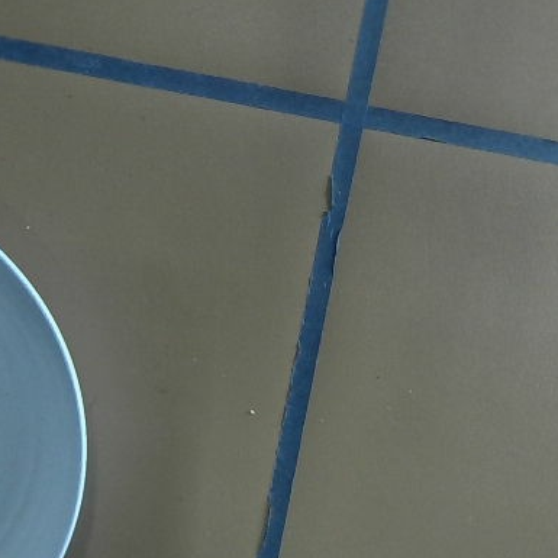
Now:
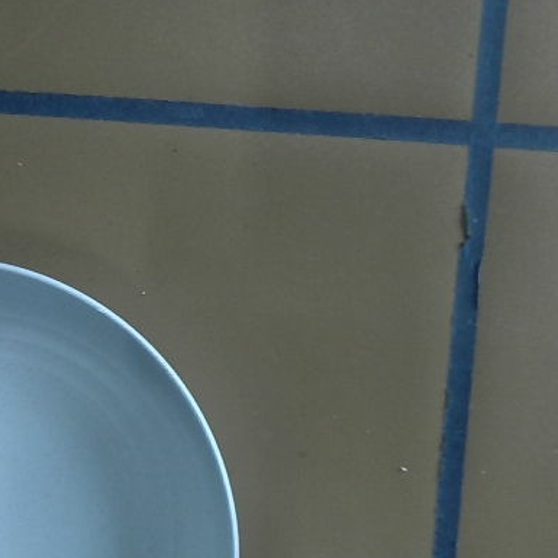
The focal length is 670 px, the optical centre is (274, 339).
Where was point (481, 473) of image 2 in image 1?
[322, 422]
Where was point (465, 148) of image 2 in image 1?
[337, 126]
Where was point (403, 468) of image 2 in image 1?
[252, 412]
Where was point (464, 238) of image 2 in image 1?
[328, 208]
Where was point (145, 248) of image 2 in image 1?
[33, 185]
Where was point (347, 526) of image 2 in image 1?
[197, 459]
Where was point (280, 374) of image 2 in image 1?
[149, 315]
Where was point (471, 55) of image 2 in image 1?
[350, 40]
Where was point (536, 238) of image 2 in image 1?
[392, 215]
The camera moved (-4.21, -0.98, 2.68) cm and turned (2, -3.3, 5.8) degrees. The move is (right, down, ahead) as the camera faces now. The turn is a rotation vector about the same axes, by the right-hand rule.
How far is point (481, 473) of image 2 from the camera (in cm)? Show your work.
In image 1: (322, 422)
Lens distortion: small
Corrected for the turn = (322, 422) rotated by (-2, 3.3, -5.8) degrees = (371, 439)
Shift in x = 371 - 481 = -110 px
Pixels from centre = 371 - 274 = 97 px
Depth = (focal length * move right - pixels from centre * move ahead) / shift = (670 * (-4.21) - 97 * 2.68) / (-110) = (-2820.7 - 259.96) / (-110) = -3080.66 / (-110) = 28.0 cm
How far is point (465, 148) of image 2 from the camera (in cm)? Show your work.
In image 1: (337, 126)
Lens distortion: small
Corrected for the turn = (337, 126) rotated by (-2, 3.3, -5.8) degrees = (355, 143)
Shift in x = 355 - 465 = -110 px
Pixels from centre = 355 - 274 = 81 px
Depth = (focal length * move right - pixels from centre * move ahead) / shift = (670 * (-4.21) - 81 * 2.68) / (-110) = (-2820.7 - 217.08) / (-110) = -3037.78 / (-110) = 27.6 cm
